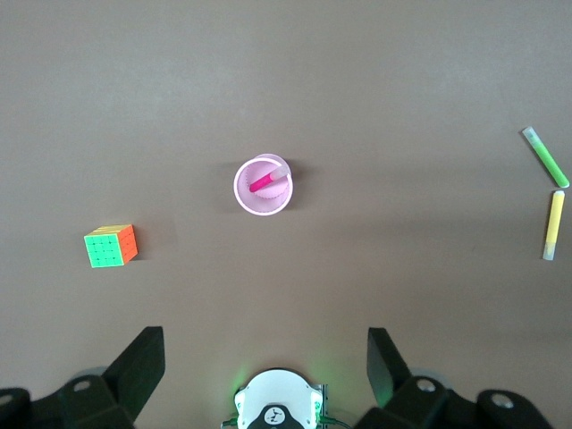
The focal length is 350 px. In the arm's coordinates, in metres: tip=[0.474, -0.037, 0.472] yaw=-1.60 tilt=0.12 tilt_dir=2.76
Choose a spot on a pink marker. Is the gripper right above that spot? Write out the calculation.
Pink marker: at (264, 184)
Going straight down, the gripper lands at: (294, 199)
Error right in the picture ≈ -0.049 m
Error up in the picture ≈ 0.033 m
Picture right, in the arm's axes = (cos(yaw), sin(yaw)) = (cos(-1.60), sin(-1.60)) = (-0.029, -1.000)
Picture up, in the arm's axes = (-sin(yaw), cos(yaw)) = (1.000, -0.029)
Move = error right * picture right + error up * picture up = -0.049 * (-0.029, -1.000) + 0.033 * (1.000, -0.029) = (0.034, 0.048) m
New position = tip + move = (0.474, -0.037) + (0.034, 0.048) = (0.508, 0.011) m
Length of the move = sqrt(0.034^2 + 0.048^2) = 0.059 m
Lined up (within 0.02 m)? 0.059 >= 0.02, so no
